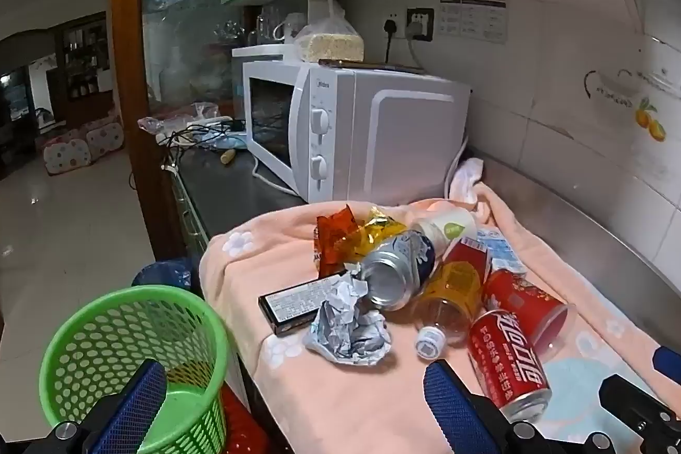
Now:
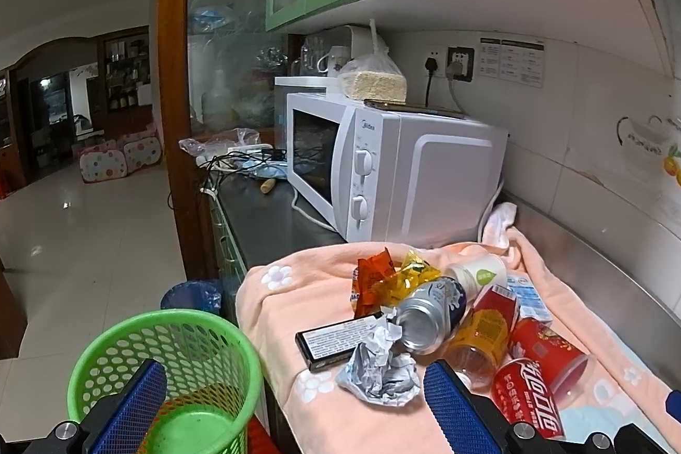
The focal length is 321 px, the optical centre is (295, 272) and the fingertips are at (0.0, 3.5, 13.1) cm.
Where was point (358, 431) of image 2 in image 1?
[330, 394]
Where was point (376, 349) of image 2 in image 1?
[340, 305]
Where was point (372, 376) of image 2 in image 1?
[339, 334]
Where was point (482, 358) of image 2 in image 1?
[455, 310]
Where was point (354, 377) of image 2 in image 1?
[321, 337]
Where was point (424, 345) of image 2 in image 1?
[392, 300]
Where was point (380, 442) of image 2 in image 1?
[355, 404]
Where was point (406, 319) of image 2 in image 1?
[371, 274]
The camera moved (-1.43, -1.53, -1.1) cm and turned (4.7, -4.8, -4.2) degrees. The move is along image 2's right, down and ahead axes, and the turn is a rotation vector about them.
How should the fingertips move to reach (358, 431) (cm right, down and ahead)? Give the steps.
Same point in image 1: (330, 394)
Lens distortion: too large to triangulate
Depth ≈ 28.2 cm
Right of the camera ≈ 6.1 cm
Down from the camera ≈ 15.5 cm
Offset = (right, down, depth) − fingertips = (6.1, 15.5, 28.2) − (0.0, 3.5, 13.1) = (6.1, 12.0, 15.1) cm
Between the fingers? no
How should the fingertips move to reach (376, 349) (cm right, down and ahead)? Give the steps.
Same point in image 1: (340, 305)
Lens distortion: too large to triangulate
Depth ≈ 28.5 cm
Right of the camera ≈ 7.4 cm
Down from the camera ≈ 7.1 cm
Offset = (right, down, depth) − fingertips = (7.4, 7.1, 28.5) − (0.0, 3.5, 13.1) = (7.4, 3.6, 15.4) cm
Between the fingers? no
